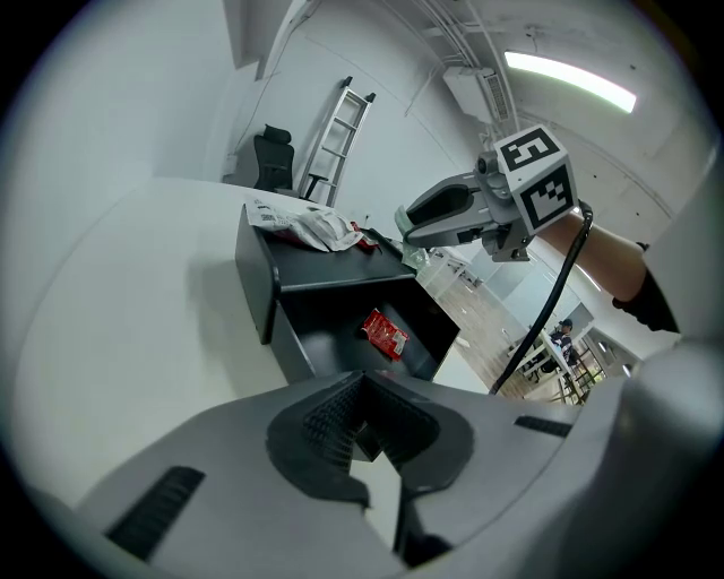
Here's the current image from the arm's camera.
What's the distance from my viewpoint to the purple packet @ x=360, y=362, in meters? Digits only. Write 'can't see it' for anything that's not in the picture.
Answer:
can't see it
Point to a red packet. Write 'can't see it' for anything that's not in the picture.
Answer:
x=385, y=334
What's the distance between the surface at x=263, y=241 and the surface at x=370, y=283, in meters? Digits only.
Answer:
0.123
